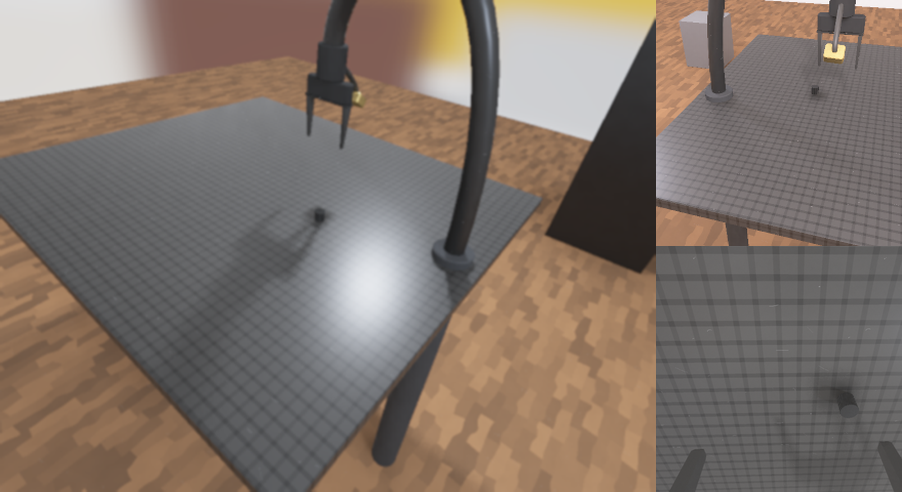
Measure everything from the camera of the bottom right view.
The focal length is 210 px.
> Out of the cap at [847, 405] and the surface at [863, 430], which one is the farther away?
It would be the surface at [863, 430].
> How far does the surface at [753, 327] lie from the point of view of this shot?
Its depth is about 0.228 m.
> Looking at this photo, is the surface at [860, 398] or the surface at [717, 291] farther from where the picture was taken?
The surface at [860, 398], I'd say.
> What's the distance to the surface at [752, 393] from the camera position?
The depth is 0.279 m.
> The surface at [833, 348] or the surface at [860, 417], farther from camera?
Probably the surface at [860, 417].
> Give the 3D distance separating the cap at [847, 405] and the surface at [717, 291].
Roughly 0.198 m in a straight line.
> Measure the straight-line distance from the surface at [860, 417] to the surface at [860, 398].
Around 0.038 m.
